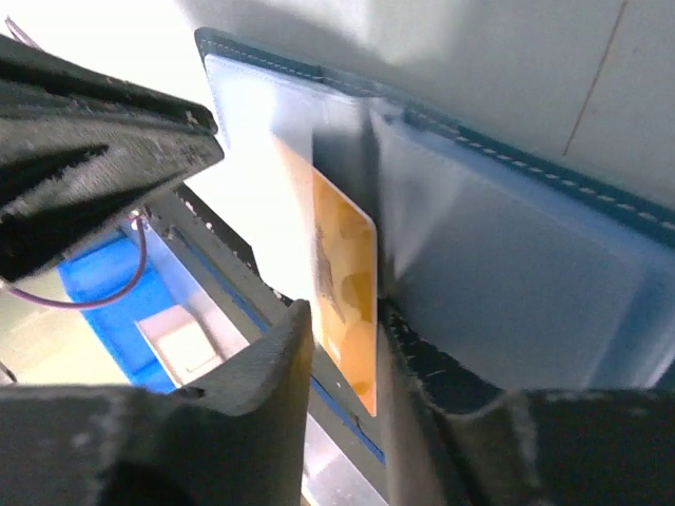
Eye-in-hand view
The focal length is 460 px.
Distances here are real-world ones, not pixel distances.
The distance separating the point at (x=499, y=232) and the point at (x=541, y=30) is roughly 3.7 cm.
From the lens, the point at (x=224, y=403) is about 6.7 cm away.
By my estimate, the point at (x=213, y=72) is 14.4 cm from the camera.
From the lens, the point at (x=311, y=219) is about 13.5 cm away.
